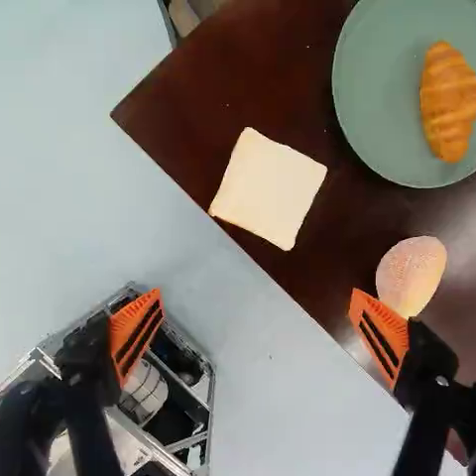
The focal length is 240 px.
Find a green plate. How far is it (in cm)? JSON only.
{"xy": [375, 119], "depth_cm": 29.5}
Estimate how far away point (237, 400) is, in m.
1.18
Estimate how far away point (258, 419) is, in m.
1.21
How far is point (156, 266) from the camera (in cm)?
101.8
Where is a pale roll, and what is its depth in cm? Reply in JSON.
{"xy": [411, 276], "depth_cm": 27.8}
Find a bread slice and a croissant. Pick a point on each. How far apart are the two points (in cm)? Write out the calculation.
Bread slice: at (269, 188), depth ≈ 28.1 cm
Croissant: at (450, 106), depth ≈ 26.8 cm
Offset in the image plane ≈ 23.0 cm
Depth offset = 28.1 - 26.8 = 1.3 cm
Total distance = √(offset in the image plane² + depth offset²) = √(23.0² + 1.3²) = 23.0 cm
